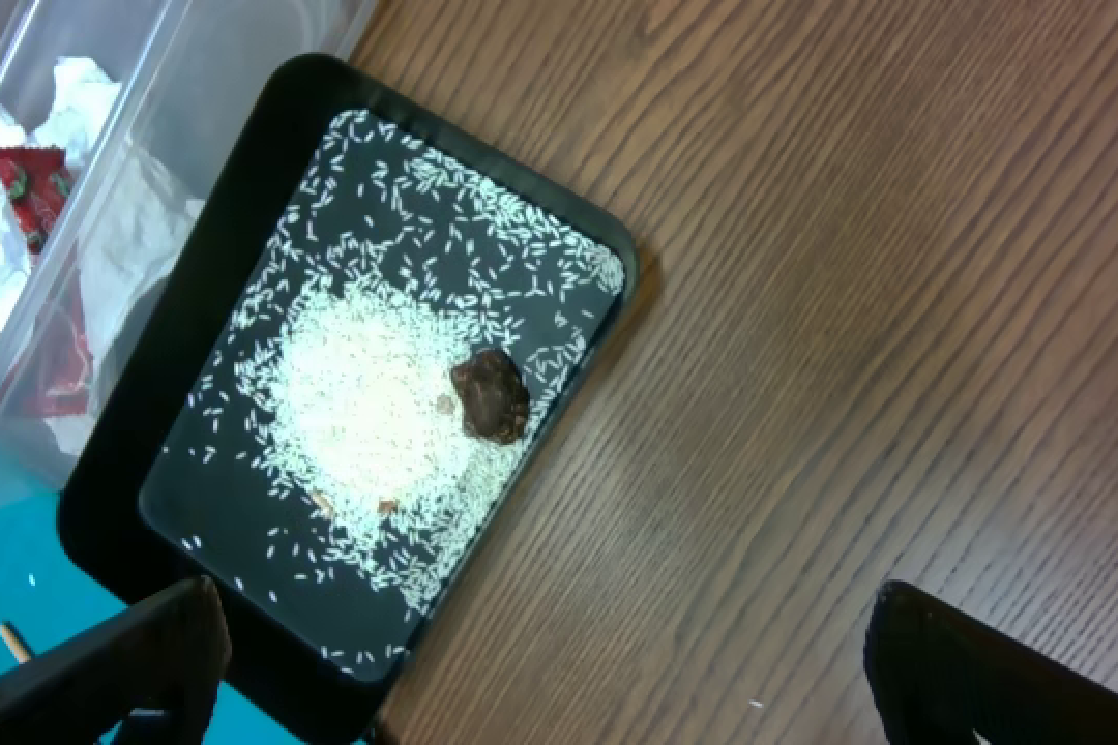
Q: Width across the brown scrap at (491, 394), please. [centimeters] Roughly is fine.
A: 3 cm
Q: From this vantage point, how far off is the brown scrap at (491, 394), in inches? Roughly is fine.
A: 12 in
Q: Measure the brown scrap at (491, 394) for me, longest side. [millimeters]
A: 44 mm
